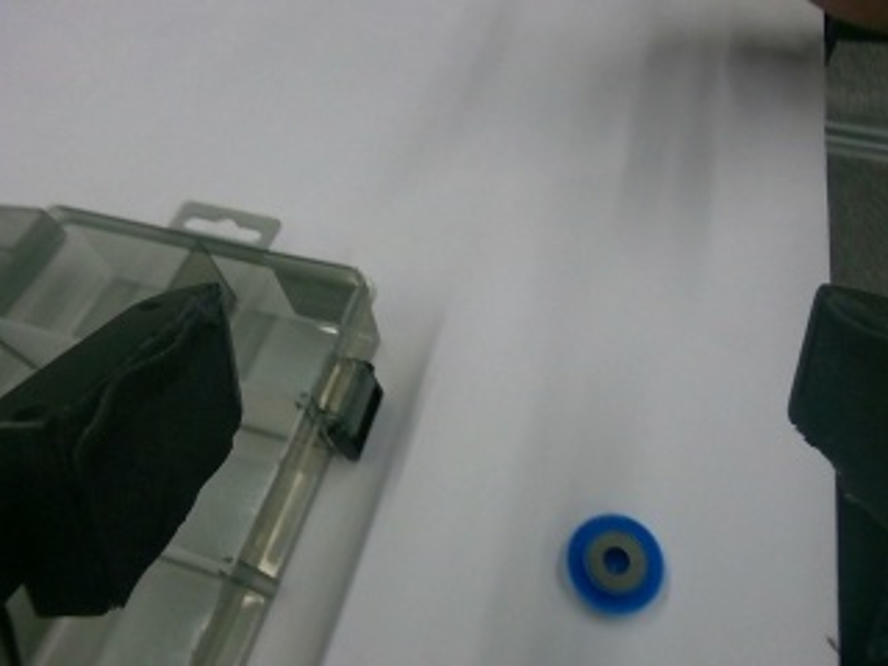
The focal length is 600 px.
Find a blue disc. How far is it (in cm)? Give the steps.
Location: (614, 564)
Endpoints: (573, 585), (655, 544)
Size in the image = √((655 − 573)² + (585 − 544)²) = 92 px
Physical size ≈ 2.8 cm
Depth = focal length × physical size / size in the image = 600 × 2.8 / 92 = 18.3 cm
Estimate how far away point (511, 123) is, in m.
0.30
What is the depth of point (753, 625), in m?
0.18
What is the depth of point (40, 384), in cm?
6.3
